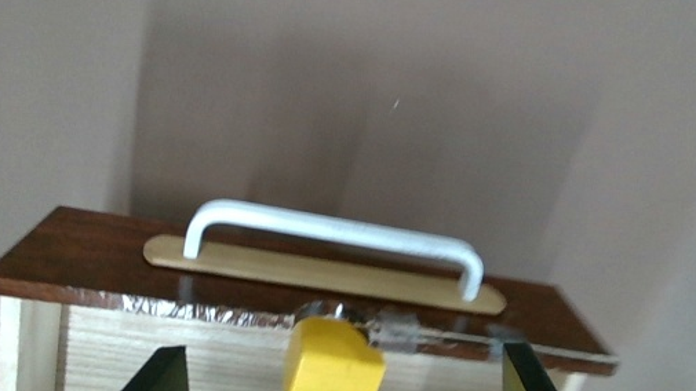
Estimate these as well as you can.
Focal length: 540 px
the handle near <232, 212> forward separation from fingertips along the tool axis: 116 millimetres
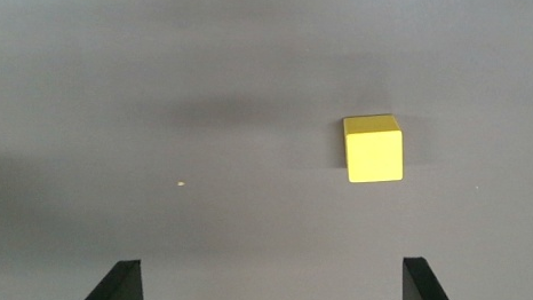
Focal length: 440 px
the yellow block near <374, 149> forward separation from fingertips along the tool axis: 241 millimetres
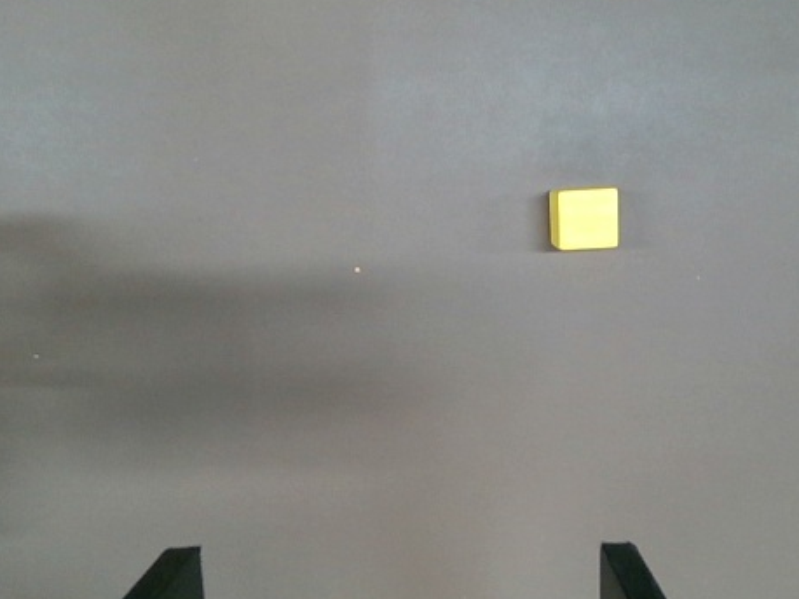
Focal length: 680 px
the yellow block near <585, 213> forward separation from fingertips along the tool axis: 408 millimetres
